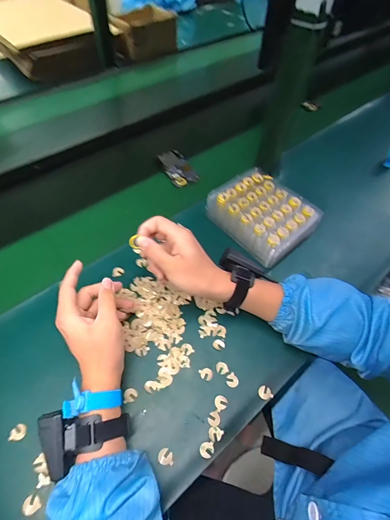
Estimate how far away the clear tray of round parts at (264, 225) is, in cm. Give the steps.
Endpoints: (225, 183), (297, 246)
Real size ~ 18.5 cm
Size in pixels = sqrt((297 - 225)**2 + (246 - 183)**2) = 96 px
Focal length ~ 290 px
Distance from the camera = focal length * real size / size in pixels = 290 * 18.5 / 96 = 55.9 cm
